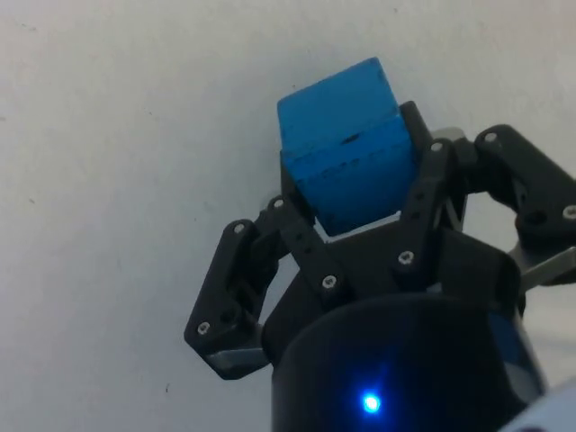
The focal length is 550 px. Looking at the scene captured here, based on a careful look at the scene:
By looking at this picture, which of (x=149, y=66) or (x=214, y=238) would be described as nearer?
(x=149, y=66)

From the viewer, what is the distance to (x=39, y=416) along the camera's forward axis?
0.60 m

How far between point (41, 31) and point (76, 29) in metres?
0.02

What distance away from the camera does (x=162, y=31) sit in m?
0.35

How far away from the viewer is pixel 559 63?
36.4cm

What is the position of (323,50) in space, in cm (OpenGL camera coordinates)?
(2.2, 11.4, -35.8)

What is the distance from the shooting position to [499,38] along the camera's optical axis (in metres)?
0.35

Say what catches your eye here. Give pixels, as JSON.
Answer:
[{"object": "blue cube", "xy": [347, 166]}]

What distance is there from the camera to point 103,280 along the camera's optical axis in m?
0.48

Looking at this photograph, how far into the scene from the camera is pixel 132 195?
42.5 cm

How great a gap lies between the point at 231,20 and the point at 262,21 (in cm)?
1.9

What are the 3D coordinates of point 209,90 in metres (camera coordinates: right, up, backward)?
(-0.055, 0.092, -0.374)

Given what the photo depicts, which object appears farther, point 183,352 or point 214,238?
point 183,352

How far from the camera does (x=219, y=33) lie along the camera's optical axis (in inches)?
13.83

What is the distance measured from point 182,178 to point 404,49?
18.5 centimetres

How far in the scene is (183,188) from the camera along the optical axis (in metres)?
0.42

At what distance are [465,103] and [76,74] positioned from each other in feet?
0.87

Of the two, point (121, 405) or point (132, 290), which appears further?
point (121, 405)
